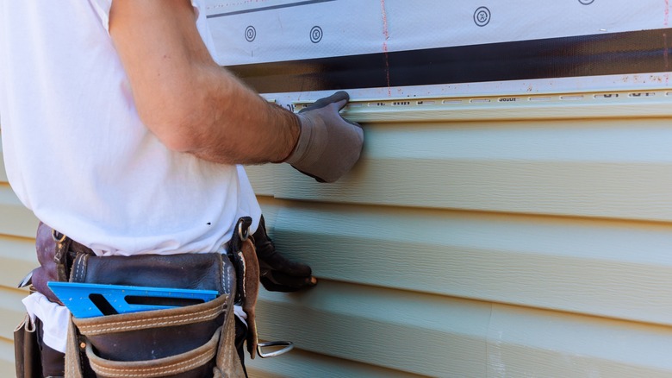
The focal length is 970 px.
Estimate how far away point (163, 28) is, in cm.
103.9
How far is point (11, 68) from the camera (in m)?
1.104
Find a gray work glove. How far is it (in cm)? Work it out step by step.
Position in the image: (326, 140)
Opposite edges: (320, 181), (336, 92)
Span in pixels = sqrt((336 - 320)^2 + (181 - 92)^2) = 90 px
Real span ≈ 12.0 cm
Depth = focal length * real span / span in pixels = 970 * 12.0 / 90 = 129.3 cm
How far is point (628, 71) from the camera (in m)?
1.172
